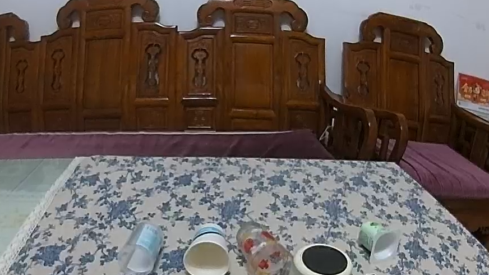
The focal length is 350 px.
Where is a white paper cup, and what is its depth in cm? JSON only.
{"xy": [205, 259], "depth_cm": 52.1}
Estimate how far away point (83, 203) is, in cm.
72.8
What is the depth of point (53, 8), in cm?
145.6
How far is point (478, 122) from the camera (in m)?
1.34
